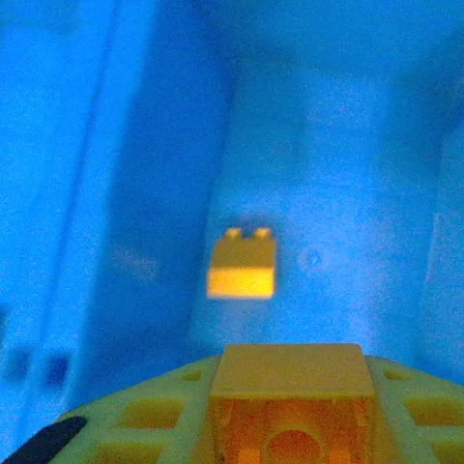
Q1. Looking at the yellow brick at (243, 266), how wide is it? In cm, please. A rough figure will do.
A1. 3 centimetres

